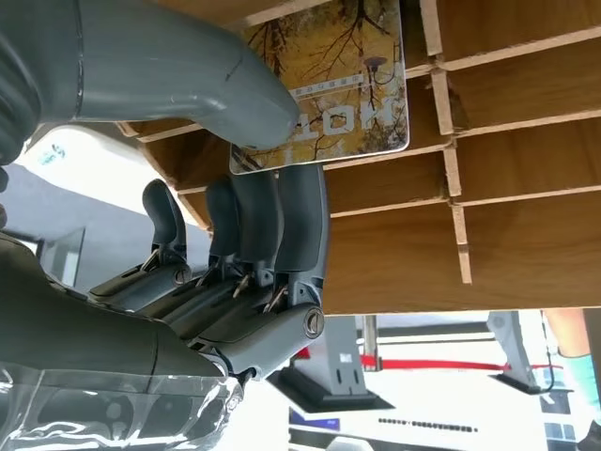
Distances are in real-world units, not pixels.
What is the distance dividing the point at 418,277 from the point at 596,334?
0.150 meters

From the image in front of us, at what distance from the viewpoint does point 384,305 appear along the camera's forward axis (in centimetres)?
20.0

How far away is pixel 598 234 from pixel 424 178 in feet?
0.277

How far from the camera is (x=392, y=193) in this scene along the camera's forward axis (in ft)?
0.520

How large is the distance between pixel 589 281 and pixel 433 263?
0.062m

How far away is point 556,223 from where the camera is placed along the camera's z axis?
0.181 m

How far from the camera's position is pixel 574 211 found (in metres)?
0.180

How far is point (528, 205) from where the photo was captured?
187mm

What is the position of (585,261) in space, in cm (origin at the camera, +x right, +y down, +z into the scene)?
(12.0, 1.5, 17.3)

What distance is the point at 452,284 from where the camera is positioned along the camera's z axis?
19.1 centimetres

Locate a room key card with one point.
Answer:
(338, 94)

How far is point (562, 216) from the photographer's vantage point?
0.181 m

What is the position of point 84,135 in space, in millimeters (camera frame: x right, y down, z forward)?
(-140, -58, 256)

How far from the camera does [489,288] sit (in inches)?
7.26

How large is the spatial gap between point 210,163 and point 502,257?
136 mm
